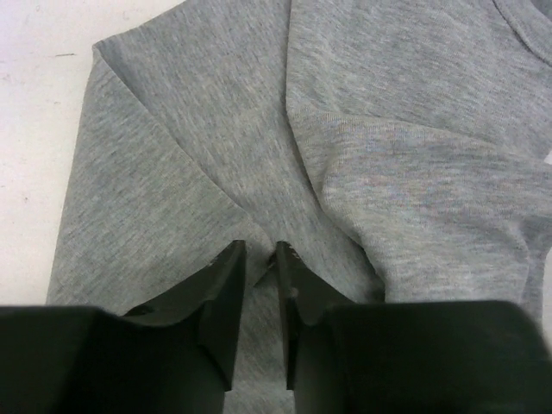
**Question:** Is the surface at (x=326, y=108) nearer the camera than the surface at (x=383, y=259), or is it the reverse?
**Answer:** the surface at (x=383, y=259)

**Question:** Where along the depth axis is the surface at (x=137, y=304), counting from the camera? I need it in centimeters. No need to be exact. Don't use digits.
**Answer:** sixteen centimetres

**Question:** Is the separation between the surface at (x=394, y=15) and the camera under 10 centimetres?
**Answer:** nope

**Question:** What depth would a depth sensor at the camera report for the surface at (x=498, y=143)? I need it in centimeters. No need to be exact. Don't use digits.
**Answer:** fifteen centimetres

**Question:** From the camera's point of view, is the surface at (x=21, y=141) more than 7 centimetres away?
**Answer:** yep

